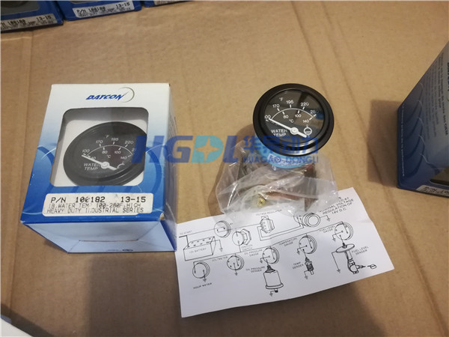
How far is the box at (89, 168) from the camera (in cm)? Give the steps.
Opposite edges: (97, 83), (97, 253)
True size ~ 12.6 cm
Size in pixels = 253 - 83 = 170 px
Focal length ~ 340 px
Distance = focal length * true size / size in pixels = 340 * 12.6 / 170 = 25.2 cm
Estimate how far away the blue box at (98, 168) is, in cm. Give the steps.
Opposite edges: (98, 83), (98, 253)
True size ~ 12.7 cm
Size in pixels = 253 - 83 = 170 px
Distance = focal length * true size / size in pixels = 340 * 12.7 / 170 = 25.4 cm
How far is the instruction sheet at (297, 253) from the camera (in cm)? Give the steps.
Opposite edges: (177, 273), (378, 232)
True size ~ 15.9 cm
Size in pixels = sqrt((378 - 177)**2 + (273 - 232)**2) = 205 px
Distance = focal length * true size / size in pixels = 340 * 15.9 / 205 = 26.4 cm
